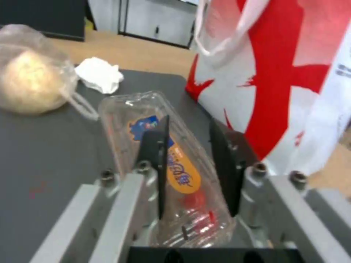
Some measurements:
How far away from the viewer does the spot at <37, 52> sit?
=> 24.4 cm
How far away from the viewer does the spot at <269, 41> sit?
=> 24.0 cm
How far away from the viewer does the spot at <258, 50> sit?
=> 25.4 cm
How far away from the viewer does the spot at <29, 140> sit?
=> 21.4 cm
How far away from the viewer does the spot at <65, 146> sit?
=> 22.4 cm
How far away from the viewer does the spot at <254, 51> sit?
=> 26.0 cm
